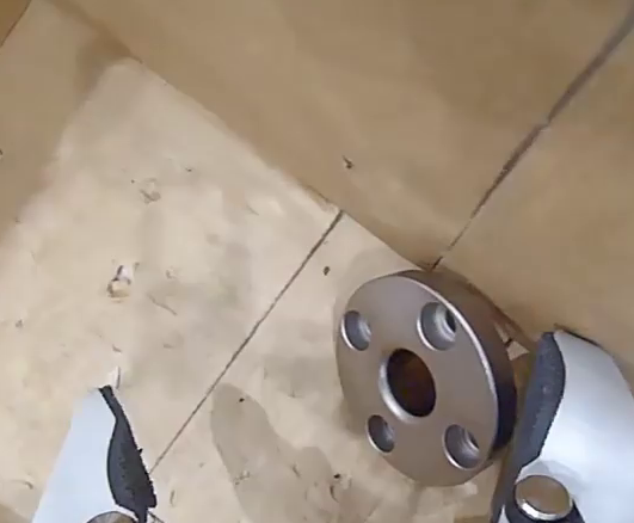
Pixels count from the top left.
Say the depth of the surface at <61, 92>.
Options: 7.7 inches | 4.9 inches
7.7 inches

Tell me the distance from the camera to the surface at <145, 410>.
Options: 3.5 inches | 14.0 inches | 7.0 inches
7.0 inches

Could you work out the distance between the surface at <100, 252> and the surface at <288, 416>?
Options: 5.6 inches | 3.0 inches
3.0 inches

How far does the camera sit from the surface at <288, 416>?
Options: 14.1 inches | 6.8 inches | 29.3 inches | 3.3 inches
6.8 inches

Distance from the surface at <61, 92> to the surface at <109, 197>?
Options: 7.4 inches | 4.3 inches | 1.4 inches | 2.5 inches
1.4 inches

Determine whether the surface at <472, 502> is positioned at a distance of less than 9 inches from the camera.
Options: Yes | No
Yes

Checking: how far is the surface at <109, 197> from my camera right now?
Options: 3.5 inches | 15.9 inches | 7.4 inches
7.4 inches

